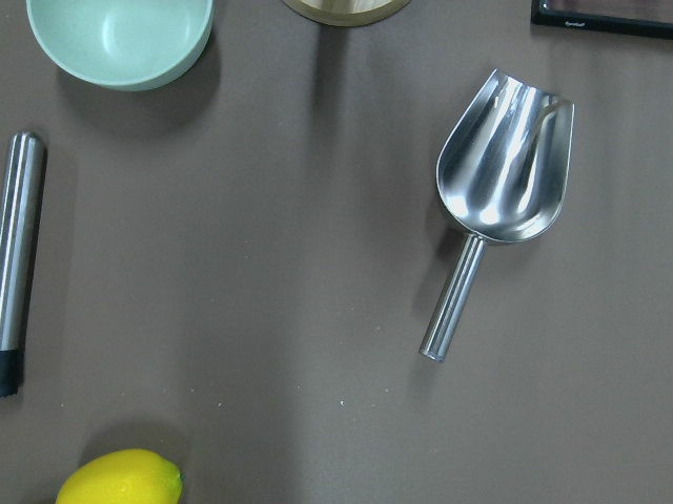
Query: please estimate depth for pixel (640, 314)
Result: 15.6 inches
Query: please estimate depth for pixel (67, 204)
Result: 15.7 inches
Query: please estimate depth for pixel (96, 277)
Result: 15.5 inches
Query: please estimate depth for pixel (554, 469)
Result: 15.3 inches
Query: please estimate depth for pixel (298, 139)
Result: 15.8 inches
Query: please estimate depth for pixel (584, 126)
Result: 15.9 inches
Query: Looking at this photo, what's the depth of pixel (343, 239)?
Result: 15.6 inches
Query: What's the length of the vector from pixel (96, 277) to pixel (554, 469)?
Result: 15.7 inches
